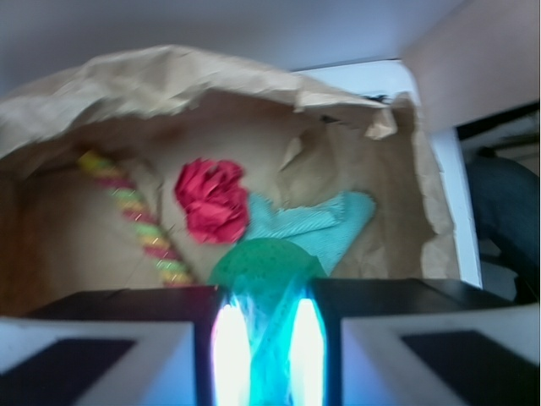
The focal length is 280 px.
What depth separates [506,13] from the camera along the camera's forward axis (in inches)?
5.60

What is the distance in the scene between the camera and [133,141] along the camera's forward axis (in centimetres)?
22.7

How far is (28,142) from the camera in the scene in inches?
4.21

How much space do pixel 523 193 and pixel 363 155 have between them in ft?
0.880

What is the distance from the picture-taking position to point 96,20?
0.150 m

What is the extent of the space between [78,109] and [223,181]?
112 mm

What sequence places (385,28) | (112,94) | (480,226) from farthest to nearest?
(480,226), (385,28), (112,94)

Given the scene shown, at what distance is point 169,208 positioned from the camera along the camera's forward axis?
0.237m

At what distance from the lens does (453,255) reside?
13.8 centimetres

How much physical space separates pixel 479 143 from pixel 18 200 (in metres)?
0.547

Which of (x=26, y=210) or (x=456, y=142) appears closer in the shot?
(x=26, y=210)

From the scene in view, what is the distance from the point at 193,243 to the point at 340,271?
0.428 feet

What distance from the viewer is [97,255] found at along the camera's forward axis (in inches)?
8.72

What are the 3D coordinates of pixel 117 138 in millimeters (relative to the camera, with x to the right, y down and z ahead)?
(-112, -55, 220)

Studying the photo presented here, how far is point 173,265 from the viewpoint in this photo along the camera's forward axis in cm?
21.1

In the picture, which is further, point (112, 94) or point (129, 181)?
point (129, 181)

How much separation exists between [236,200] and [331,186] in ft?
0.286

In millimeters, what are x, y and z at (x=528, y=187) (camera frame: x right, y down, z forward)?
(353, -25, 327)

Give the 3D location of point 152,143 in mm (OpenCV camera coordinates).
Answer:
(-88, -53, 232)

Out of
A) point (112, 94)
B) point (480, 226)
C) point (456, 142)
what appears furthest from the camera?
point (480, 226)

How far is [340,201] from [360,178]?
37 millimetres

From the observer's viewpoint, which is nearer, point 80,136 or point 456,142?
point 80,136

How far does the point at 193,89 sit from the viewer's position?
115 mm
